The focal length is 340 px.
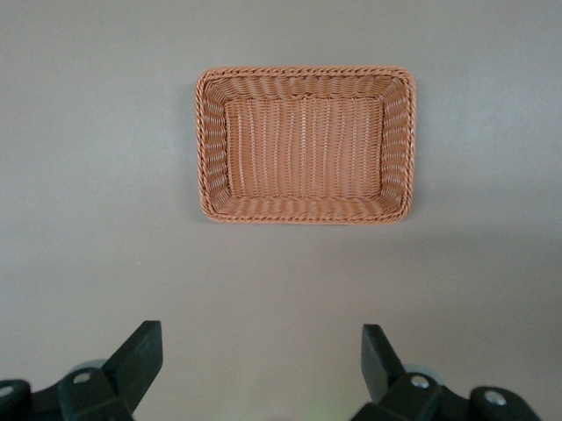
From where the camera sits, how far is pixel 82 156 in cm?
62.1

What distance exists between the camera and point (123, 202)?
63.1cm

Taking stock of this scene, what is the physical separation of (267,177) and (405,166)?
0.23 m

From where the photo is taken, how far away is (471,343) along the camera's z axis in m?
0.65

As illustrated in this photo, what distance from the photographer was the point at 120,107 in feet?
1.98

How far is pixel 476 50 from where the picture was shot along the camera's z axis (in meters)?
0.57

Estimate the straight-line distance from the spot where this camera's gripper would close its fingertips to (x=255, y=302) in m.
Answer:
0.50

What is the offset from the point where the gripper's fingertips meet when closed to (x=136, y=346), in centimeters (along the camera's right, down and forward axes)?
(-4.5, -1.3, -3.7)

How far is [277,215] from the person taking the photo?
57.0cm

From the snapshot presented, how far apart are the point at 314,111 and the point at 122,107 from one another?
0.34 meters

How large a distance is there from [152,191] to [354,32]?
451mm

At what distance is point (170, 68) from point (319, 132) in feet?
0.93

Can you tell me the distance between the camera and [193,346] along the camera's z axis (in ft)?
2.20

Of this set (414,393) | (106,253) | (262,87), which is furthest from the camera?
(106,253)

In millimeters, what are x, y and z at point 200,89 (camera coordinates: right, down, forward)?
(-131, -198, 535)

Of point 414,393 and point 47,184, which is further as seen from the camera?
point 47,184

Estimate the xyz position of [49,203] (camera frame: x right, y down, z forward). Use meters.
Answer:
(-0.442, -0.021, 0.637)

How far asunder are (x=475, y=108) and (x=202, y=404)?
76.4cm

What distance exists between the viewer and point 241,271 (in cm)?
64.3

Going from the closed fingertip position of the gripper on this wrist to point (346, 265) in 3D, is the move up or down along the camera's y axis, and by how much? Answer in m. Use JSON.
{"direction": "down", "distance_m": 0.033}

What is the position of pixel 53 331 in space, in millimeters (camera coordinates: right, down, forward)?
(-463, 237, 677)

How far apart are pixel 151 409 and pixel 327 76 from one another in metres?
0.72

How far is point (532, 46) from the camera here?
563 millimetres

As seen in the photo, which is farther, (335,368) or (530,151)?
(335,368)

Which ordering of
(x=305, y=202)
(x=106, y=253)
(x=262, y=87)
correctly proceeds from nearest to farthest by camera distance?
(x=262, y=87), (x=305, y=202), (x=106, y=253)

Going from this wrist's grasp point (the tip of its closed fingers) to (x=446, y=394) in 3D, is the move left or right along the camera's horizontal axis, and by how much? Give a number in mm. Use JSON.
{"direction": "right", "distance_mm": 60}
